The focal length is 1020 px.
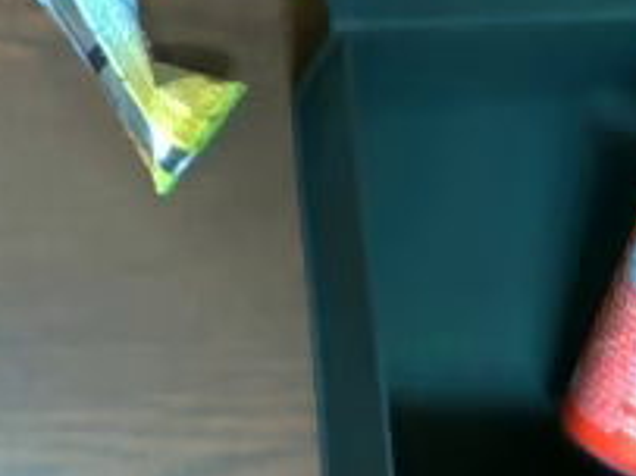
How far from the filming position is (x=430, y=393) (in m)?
0.450

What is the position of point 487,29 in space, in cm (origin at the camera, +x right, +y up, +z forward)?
(6.0, 7.7, 39.9)

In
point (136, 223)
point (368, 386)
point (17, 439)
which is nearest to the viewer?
point (368, 386)

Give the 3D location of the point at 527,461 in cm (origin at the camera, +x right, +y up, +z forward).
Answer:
(8.4, -9.4, 45.3)

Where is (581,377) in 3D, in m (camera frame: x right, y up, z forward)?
(0.099, -0.055, 0.429)

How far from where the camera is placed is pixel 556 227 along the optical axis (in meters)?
0.476

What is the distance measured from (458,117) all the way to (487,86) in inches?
0.93

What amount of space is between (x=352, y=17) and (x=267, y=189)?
0.317 ft

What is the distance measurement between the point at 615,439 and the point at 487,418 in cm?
5.8

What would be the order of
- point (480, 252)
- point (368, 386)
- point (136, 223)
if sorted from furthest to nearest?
point (480, 252) → point (136, 223) → point (368, 386)

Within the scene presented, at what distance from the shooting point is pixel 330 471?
1.394 ft

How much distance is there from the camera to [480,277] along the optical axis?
1.523 ft

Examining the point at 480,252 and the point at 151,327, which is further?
the point at 480,252

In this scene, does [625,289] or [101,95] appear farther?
[101,95]

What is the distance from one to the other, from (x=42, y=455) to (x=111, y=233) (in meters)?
0.099

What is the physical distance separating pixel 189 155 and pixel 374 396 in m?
0.132

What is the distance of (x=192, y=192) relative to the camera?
0.445 m

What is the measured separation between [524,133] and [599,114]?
3.5cm

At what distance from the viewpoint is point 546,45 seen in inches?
16.60

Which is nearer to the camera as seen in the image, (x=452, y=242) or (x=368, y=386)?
(x=368, y=386)

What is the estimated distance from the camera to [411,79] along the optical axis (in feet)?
1.438

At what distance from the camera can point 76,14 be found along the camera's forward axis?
1.396 feet

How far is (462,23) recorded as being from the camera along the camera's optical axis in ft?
1.290
